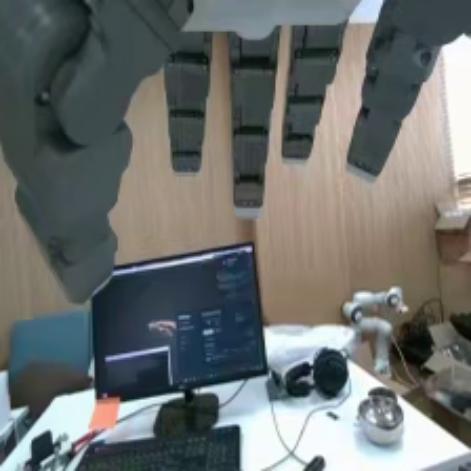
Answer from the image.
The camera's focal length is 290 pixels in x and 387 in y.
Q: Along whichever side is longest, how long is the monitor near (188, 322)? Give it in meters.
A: 0.546 meters, roughly.
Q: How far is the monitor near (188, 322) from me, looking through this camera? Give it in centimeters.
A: It's about 94.4 centimeters away.
